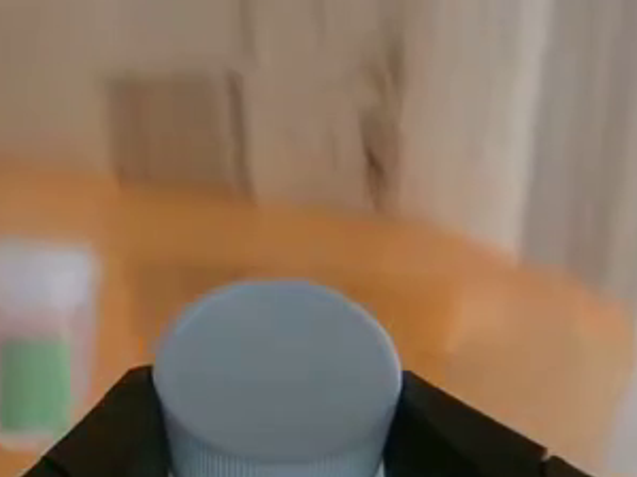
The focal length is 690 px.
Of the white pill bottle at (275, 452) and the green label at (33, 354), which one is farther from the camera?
The green label.

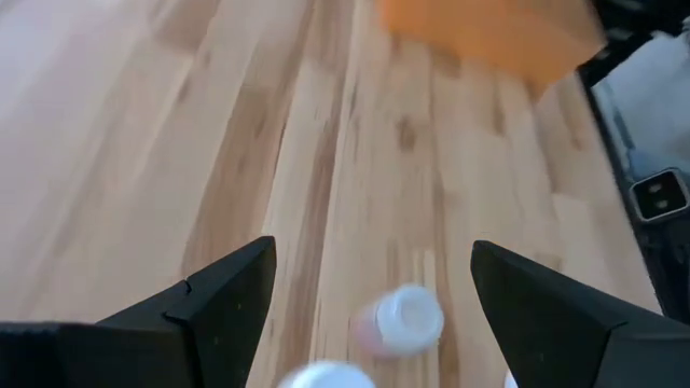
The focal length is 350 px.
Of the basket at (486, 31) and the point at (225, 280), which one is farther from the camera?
The basket at (486, 31).

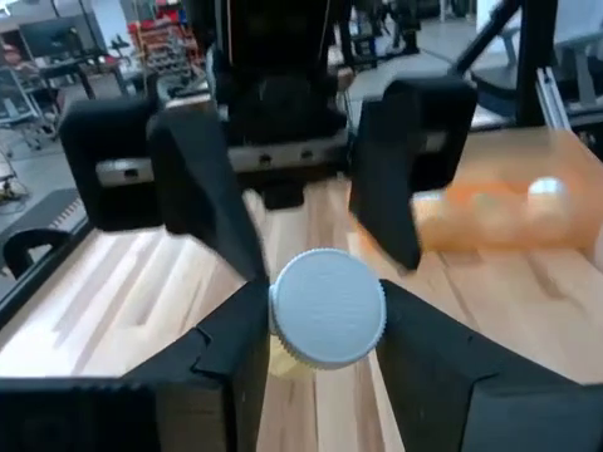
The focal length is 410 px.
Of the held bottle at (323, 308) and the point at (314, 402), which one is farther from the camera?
The point at (314, 402).

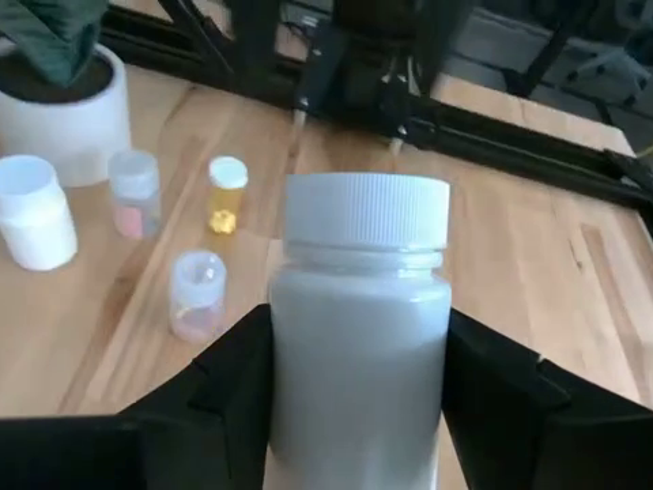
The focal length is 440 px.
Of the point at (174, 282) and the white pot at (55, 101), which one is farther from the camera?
The white pot at (55, 101).

